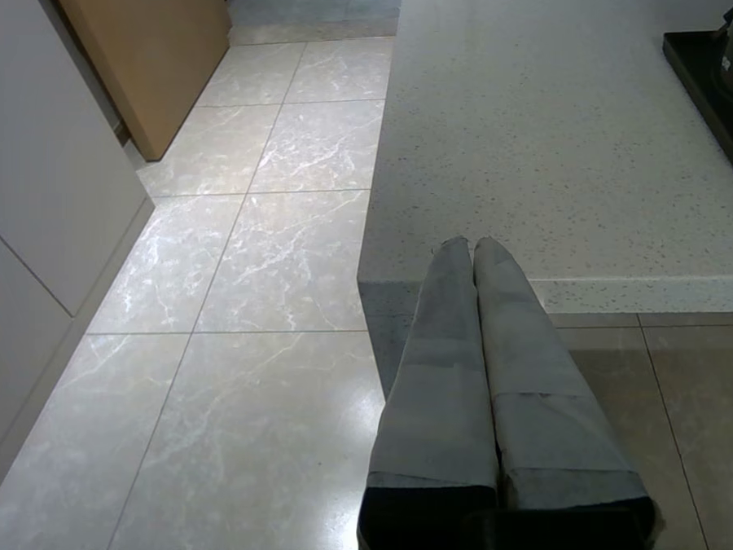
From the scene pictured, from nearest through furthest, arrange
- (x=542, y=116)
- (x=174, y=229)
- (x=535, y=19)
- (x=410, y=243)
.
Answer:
(x=410, y=243) < (x=542, y=116) < (x=535, y=19) < (x=174, y=229)

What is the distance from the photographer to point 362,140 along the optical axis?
6.700 ft

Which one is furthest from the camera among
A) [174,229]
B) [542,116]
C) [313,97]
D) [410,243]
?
[313,97]

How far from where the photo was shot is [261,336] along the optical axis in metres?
1.440

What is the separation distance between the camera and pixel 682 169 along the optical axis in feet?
1.407

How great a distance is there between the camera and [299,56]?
8.683 feet

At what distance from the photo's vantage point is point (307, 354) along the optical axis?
4.527ft

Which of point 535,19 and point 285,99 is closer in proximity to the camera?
point 535,19

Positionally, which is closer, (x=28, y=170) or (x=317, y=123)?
(x=28, y=170)

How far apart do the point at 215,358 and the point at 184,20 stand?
1.638 metres

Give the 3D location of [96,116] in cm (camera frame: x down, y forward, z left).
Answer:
(-45.8, 161.0, 77.2)

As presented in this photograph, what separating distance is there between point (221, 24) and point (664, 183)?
274.6cm

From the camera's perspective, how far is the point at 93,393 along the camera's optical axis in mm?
1374

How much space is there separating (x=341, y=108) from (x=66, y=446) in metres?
1.555

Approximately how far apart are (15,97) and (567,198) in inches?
54.20

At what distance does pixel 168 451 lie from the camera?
1238 mm

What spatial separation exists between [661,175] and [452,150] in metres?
0.185

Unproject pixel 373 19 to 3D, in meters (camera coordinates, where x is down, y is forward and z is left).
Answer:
(-1.356, 2.817, -0.044)

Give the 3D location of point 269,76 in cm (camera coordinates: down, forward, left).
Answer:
(-92.9, 253.3, 44.1)

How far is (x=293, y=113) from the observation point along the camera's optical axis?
2249 mm

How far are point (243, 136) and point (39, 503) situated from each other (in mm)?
1456

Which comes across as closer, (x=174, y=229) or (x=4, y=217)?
(x=4, y=217)

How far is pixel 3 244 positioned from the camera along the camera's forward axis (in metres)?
1.274
